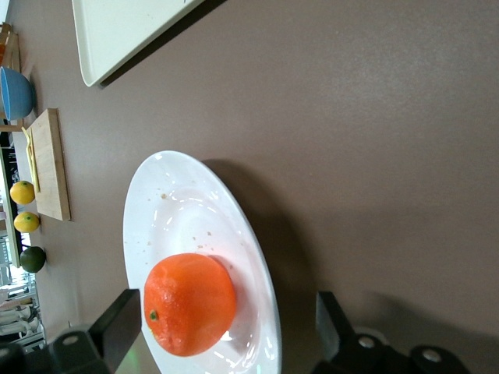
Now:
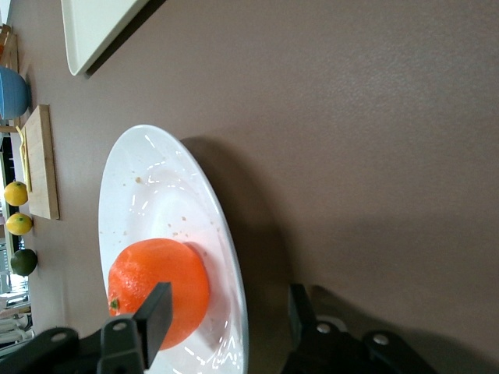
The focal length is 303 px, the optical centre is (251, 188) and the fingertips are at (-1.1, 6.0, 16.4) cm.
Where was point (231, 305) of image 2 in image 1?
[259, 312]
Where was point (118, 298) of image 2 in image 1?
[157, 310]
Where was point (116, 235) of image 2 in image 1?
[140, 245]
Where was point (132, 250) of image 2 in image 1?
[166, 266]
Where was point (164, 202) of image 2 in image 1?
[189, 218]
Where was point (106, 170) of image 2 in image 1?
[131, 186]
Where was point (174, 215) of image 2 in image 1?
[199, 230]
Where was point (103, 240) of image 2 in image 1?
[127, 249]
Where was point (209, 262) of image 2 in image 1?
[235, 275]
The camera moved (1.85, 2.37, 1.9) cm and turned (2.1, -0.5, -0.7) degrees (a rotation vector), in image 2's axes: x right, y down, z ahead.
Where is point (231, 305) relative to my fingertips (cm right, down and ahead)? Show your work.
Match in image 1: (259, 312)
Lens distortion: small
With the camera's turn undone = (259, 312) rotated by (-2.1, 0.5, 0.7) degrees = (260, 325)
Disparity in x = 260 - 231 = 29 px
Pixels from centre = 260 - 251 = 9 px
Depth = (focal length · move right - pixels from centre · move ahead) / disparity = (303 · 1.85 - 9 · 1.9) / 29 = (560.55 - 17.1) / 29 = 543.45 / 29 = 18.7 cm
Right of the camera = (x - centre x) · depth / focal length = (231 - 251) · 18.7 / 303 = -1.2 cm
Down from the camera = (y - centre y) · depth / focal length = (305 - 188) · 18.7 / 303 = 7.2 cm
From the fingertips = (right, down, depth) - fingertips = (-1.2, 7.2, 18.7) - (-1.1, 6.0, 16.4) = (-0.1, 1.2, 2.3) cm
Would the fingertips close on that exact spot? no
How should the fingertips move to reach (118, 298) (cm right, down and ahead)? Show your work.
Match in image 1: (157, 310)
Lens distortion: small
With the camera's turn undone = (157, 310) rotated by (-2.1, 0.5, 0.7) degrees = (157, 322)
Disparity in x = 157 - 118 = 39 px
Pixels from centre = 157 - 251 = -94 px
Depth = (focal length · move right - pixels from centre · move ahead) / disparity = (303 · 1.85 - (-94) · 1.9) / 39 = (560.55 - (-178.6)) / 39 = 739.15 / 39 = 19.0 cm
Right of the camera = (x - centre x) · depth / focal length = (118 - 251) · 19.0 / 303 = -8.3 cm
Down from the camera = (y - centre y) · depth / focal length = (298 - 188) · 19.0 / 303 = 6.9 cm
From the fingertips = (right, down, depth) - fingertips = (-8.3, 6.9, 19.0) - (-1.1, 6.0, 16.4) = (-7.2, 0.9, 2.6) cm
Would the fingertips close on that exact spot? no
